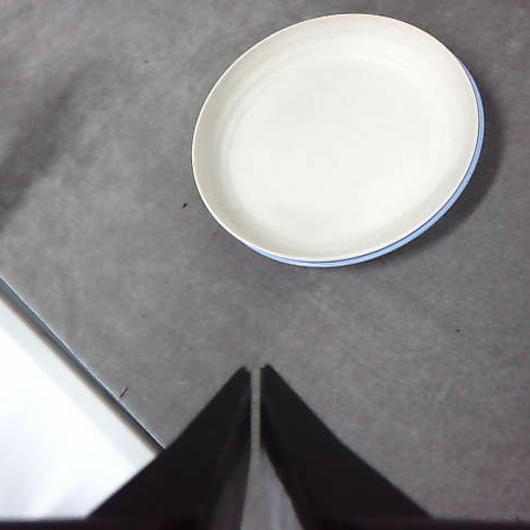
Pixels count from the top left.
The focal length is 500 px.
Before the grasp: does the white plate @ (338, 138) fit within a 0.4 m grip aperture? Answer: yes
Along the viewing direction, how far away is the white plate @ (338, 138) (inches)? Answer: 15.1 in
